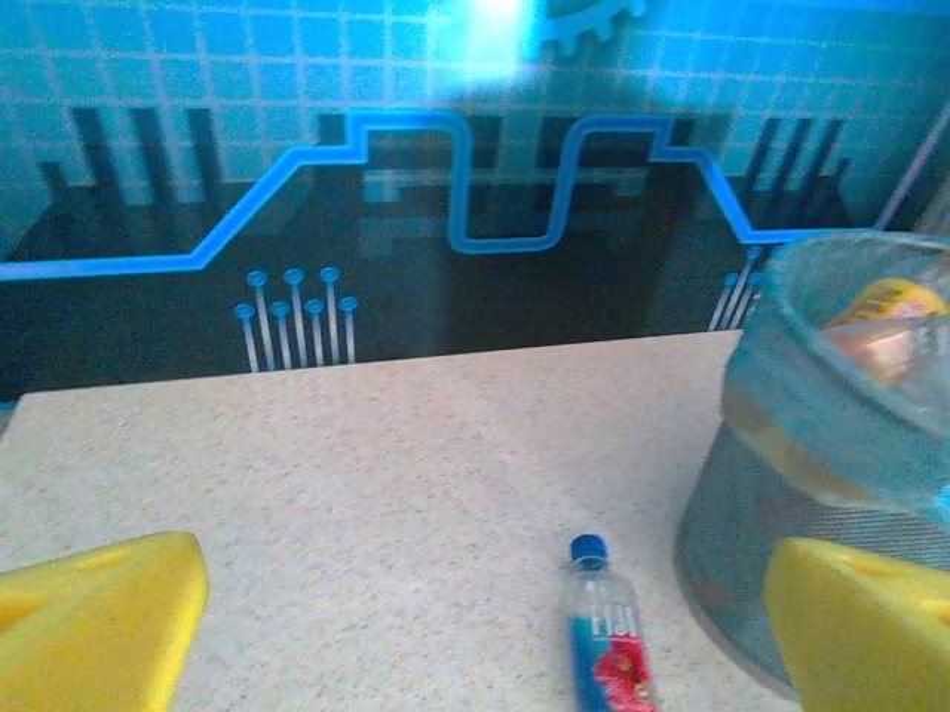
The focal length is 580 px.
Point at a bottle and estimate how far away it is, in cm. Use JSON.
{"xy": [609, 651], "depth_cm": 40.1}
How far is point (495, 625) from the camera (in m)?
0.47
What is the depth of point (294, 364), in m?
0.68
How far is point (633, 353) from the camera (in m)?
0.76
